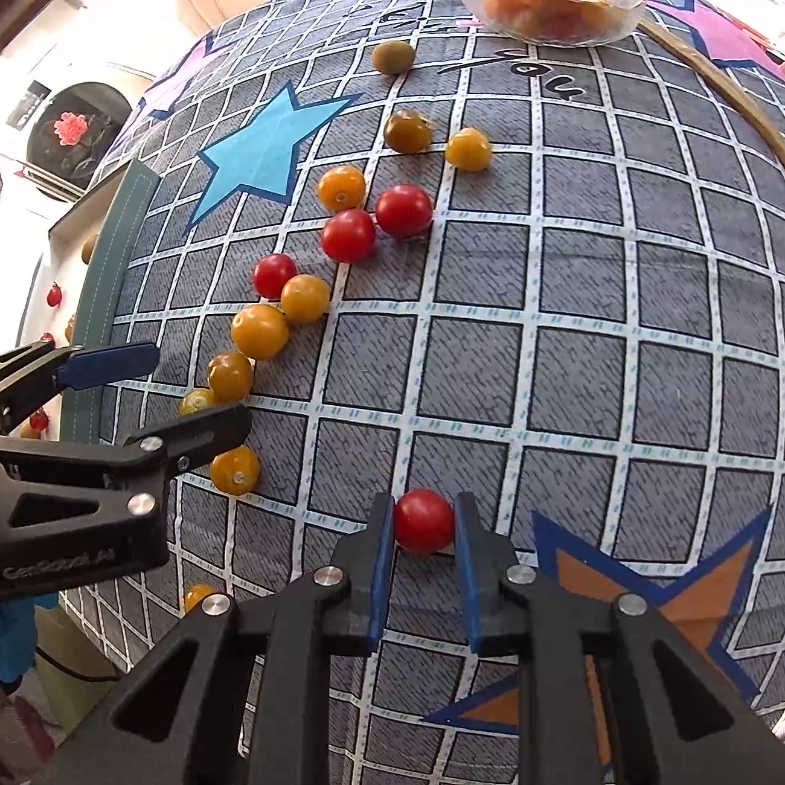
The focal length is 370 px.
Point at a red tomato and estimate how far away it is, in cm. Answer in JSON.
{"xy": [424, 521], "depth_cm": 11.3}
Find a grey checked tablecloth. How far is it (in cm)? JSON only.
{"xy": [612, 363], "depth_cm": 12.2}
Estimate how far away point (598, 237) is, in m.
0.12
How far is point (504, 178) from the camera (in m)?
0.14
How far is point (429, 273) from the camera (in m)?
0.14
